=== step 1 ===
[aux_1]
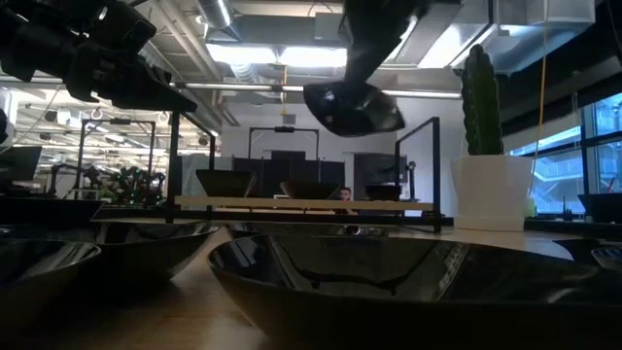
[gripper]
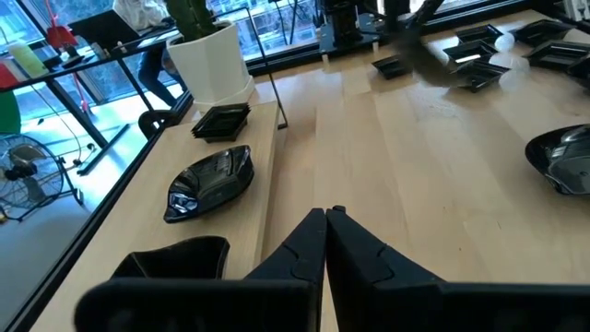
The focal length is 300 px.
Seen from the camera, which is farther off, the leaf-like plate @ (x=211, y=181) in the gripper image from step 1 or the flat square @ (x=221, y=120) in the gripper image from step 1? flat square
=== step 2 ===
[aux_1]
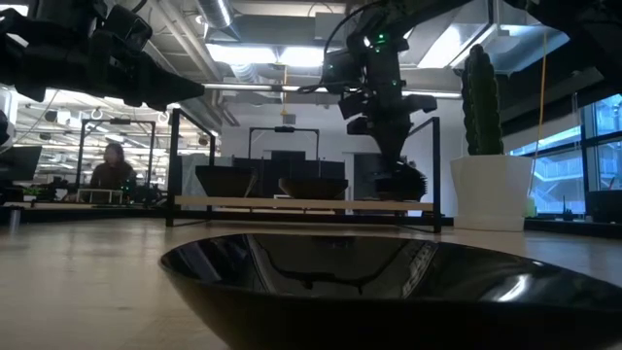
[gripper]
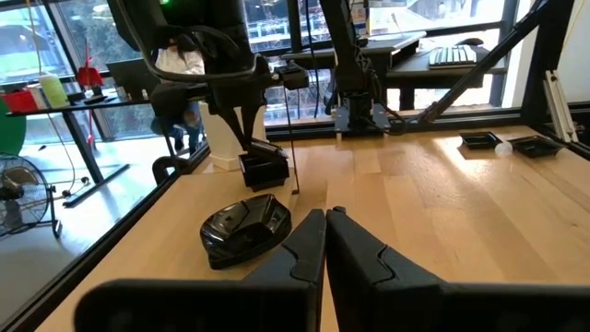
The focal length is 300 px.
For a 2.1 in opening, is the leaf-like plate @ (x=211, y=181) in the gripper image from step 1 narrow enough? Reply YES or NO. NO.
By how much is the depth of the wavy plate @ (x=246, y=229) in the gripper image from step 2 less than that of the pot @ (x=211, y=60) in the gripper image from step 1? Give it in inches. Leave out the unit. 7.9
